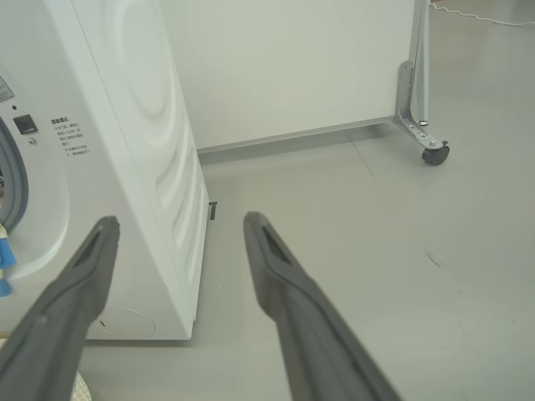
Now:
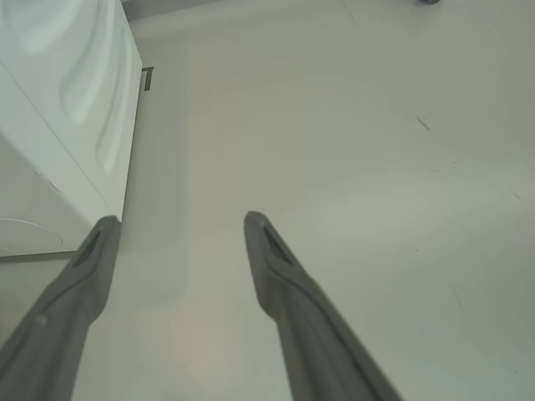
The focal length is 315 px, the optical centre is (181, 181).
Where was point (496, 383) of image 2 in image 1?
out of view
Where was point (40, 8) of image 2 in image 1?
[168, 178]
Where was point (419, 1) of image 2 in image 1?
[425, 163]
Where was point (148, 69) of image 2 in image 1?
[213, 203]
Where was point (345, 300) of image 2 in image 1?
hidden
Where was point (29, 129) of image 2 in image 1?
[162, 250]
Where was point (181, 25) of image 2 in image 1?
[238, 171]
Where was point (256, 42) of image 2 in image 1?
[297, 189]
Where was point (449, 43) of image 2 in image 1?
[451, 198]
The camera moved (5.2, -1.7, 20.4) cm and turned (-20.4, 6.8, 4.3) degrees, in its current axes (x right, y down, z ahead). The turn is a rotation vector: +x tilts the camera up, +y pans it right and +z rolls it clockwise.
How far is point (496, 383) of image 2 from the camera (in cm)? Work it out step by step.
In image 1: out of view, so can't triangulate
Depth by eye ≈ 28.5 cm
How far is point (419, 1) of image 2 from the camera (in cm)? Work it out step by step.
In image 1: (425, 163)
Lens distortion: too large to triangulate
Depth by eye ≈ 64.5 cm
